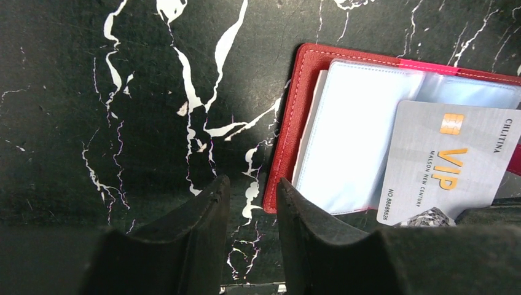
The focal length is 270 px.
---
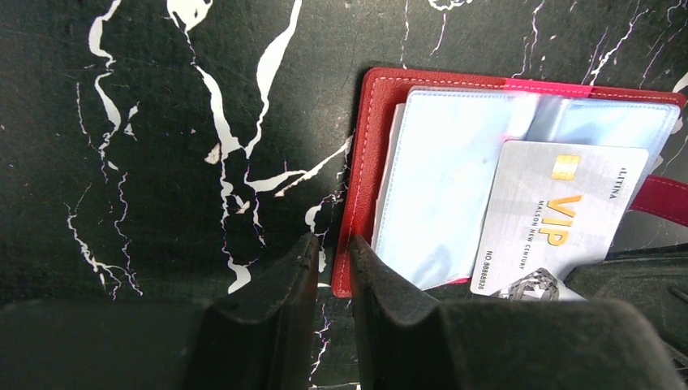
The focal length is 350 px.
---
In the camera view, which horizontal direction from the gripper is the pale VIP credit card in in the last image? Right
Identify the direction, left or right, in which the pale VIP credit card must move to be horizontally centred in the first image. Left
